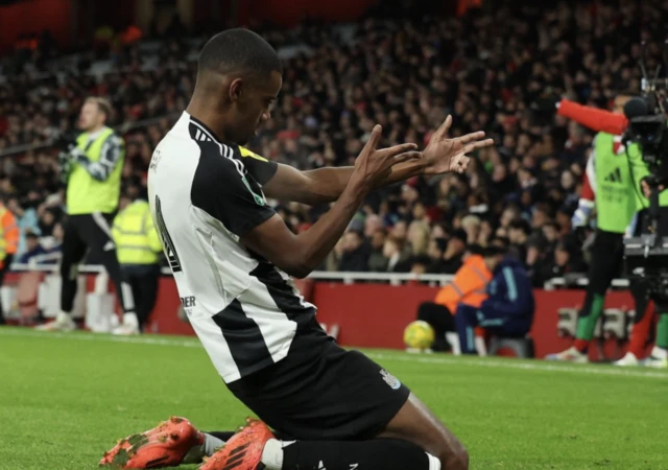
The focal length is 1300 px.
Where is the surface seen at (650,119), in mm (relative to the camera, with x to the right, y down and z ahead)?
(2285, -832, 9375)

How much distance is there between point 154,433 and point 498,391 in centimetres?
451

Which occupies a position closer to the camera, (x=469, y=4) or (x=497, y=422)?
(x=497, y=422)

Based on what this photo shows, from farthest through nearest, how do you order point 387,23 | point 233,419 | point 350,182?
point 387,23 → point 233,419 → point 350,182

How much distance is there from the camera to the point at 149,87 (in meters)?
32.5

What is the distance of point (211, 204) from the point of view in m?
4.48

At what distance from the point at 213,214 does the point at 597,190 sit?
906 centimetres

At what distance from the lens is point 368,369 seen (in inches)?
184

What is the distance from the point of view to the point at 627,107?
31.1ft

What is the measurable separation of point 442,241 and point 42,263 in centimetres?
820

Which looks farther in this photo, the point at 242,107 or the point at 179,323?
the point at 179,323

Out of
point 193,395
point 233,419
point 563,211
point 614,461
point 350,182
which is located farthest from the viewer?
point 563,211

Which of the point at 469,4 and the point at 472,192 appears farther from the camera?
the point at 469,4

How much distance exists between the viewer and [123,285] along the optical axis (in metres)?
14.8

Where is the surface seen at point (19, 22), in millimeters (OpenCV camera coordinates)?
(-10523, -7103, 43469)

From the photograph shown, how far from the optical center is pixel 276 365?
181 inches

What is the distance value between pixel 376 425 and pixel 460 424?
106 inches

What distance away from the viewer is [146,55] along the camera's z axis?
1420 inches

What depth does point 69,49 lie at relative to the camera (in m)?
40.0

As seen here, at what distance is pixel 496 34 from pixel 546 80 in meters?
3.34

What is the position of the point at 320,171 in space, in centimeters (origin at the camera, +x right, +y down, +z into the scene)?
(-5, -27, 546)

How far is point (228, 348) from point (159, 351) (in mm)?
8346

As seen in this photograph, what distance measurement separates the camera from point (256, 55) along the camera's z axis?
4645 mm
